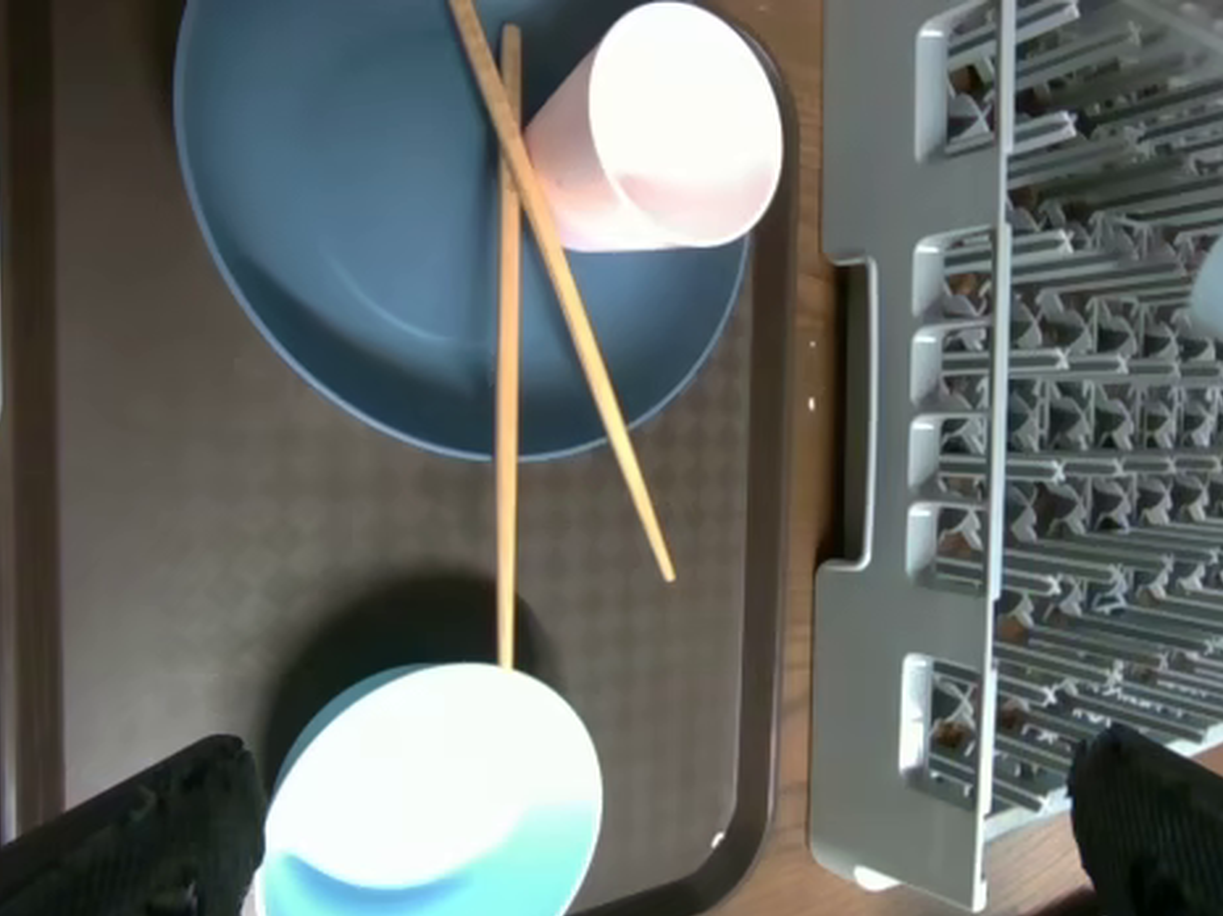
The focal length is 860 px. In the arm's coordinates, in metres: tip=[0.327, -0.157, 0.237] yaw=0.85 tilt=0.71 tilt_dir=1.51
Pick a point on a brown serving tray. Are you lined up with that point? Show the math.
Brown serving tray: at (243, 551)
Going straight down, the gripper lands at: (261, 543)
Error right in the image ≈ -0.007 m
Error up in the image ≈ -0.003 m
Image right, in the arm's axes = (cos(yaw), sin(yaw)) = (cos(0.85), sin(0.85)) = (0.660, 0.751)
Image up, in the arm's axes = (-sin(yaw), cos(yaw)) = (-0.751, 0.660)
Move = error right × image right + error up × image up = -0.007 × (0.660, 0.751) + (-0.003) × (-0.751, 0.660) = (-0.002, -0.007) m
Target = tip + move = (0.327, -0.157) + (-0.002, -0.007) = (0.325, -0.164) m
Length of the move = √((-0.002)² + (-0.007)²) = 0.007 m
Lined up (within 0.02 m)? 0.007 < 0.02, so yes
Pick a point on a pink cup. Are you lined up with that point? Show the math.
Pink cup: at (658, 127)
Going straight down, the gripper lands at: (261, 543)
Error right in the image ≈ 0.112 m
Error up in the image ≈ 0.142 m
Image right, in the arm's axes = (cos(yaw), sin(yaw)) = (cos(0.85), sin(0.85)) = (0.660, 0.751)
Image up, in the arm's axes = (-sin(yaw), cos(yaw)) = (-0.751, 0.660)
Move = error right × image right + error up × image up = 0.112 × (0.660, 0.751) + 0.142 × (-0.751, 0.660) = (-0.033, 0.178) m
Target = tip + move = (0.327, -0.157) + (-0.033, 0.178) = (0.294, 0.021) m
Length of the move = √((-0.033)² + 0.178²) = 0.181 m
Lined up (within 0.02 m)? 0.181 ≥ 0.02, so no
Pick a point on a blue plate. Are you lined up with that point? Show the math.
Blue plate: at (335, 143)
Going straight down, the gripper lands at: (261, 543)
Error right in the image ≈ 0.023 m
Error up in the image ≈ 0.139 m
Image right, in the arm's axes = (cos(yaw), sin(yaw)) = (cos(0.85), sin(0.85)) = (0.660, 0.751)
Image up, in the arm's axes = (-sin(yaw), cos(yaw)) = (-0.751, 0.660)
Move = error right × image right + error up × image up = 0.023 × (0.660, 0.751) + 0.139 × (-0.751, 0.660) = (-0.089, 0.109) m
Target = tip + move = (0.327, -0.157) + (-0.089, 0.109) = (0.238, -0.048) m
Length of the move = √((-0.089)² + 0.109²) = 0.141 m
Lined up (within 0.02 m)? 0.141 ≥ 0.02, so no
